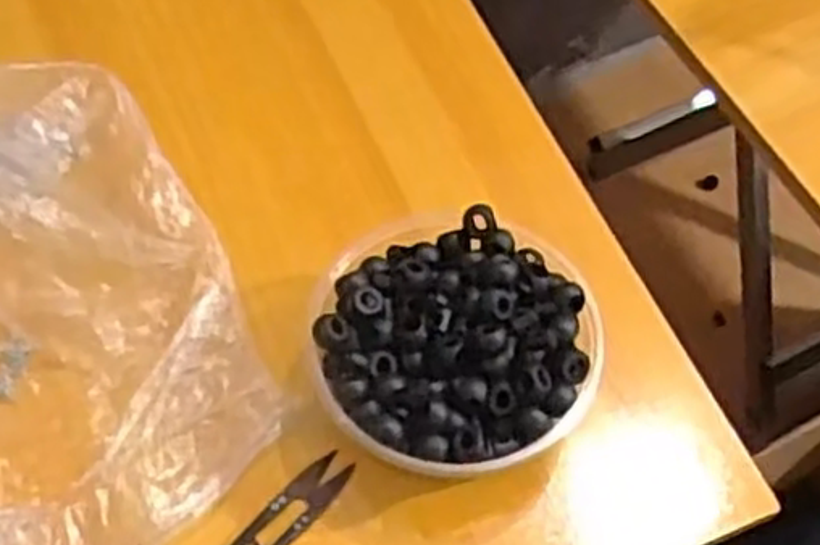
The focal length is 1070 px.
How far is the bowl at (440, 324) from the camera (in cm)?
54.6
